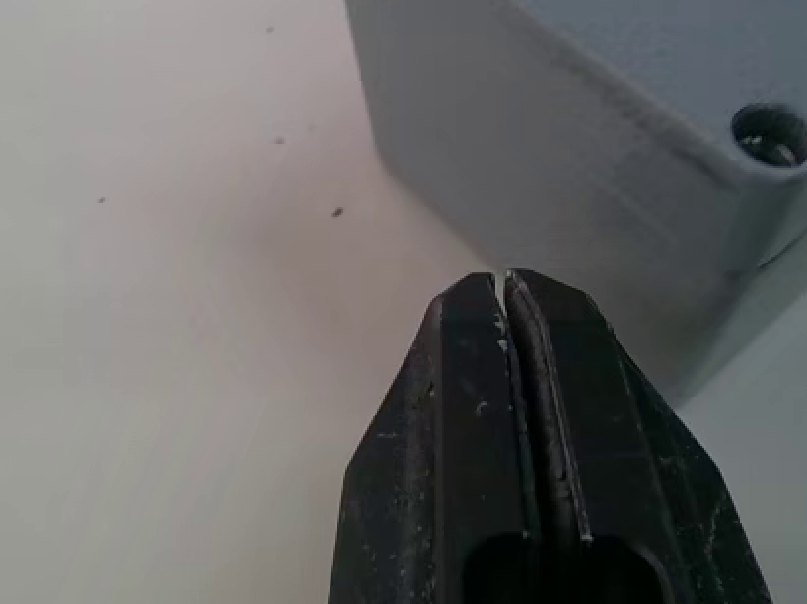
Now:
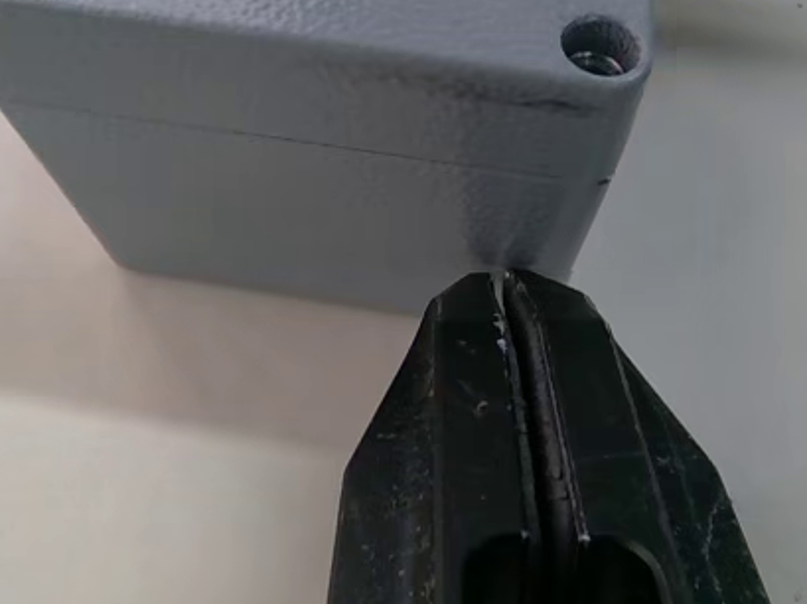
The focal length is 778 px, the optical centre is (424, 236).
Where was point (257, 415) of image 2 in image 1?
hidden
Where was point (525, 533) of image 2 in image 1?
on the gripper
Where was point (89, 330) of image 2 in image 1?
hidden
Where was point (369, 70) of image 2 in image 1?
moved
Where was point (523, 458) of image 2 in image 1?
on the gripper
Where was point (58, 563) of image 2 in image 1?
out of view
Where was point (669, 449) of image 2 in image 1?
on the gripper
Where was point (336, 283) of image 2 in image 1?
hidden
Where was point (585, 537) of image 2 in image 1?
on the gripper
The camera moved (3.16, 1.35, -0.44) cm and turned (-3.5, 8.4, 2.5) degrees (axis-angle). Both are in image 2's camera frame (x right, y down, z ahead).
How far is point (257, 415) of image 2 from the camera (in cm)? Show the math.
In image 1: hidden, so can't triangulate
Depth by eye ≈ 11.2 cm
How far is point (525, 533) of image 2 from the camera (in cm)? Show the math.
In image 1: it moves with the camera, so can't triangulate
Depth by eye ≈ 5.7 cm
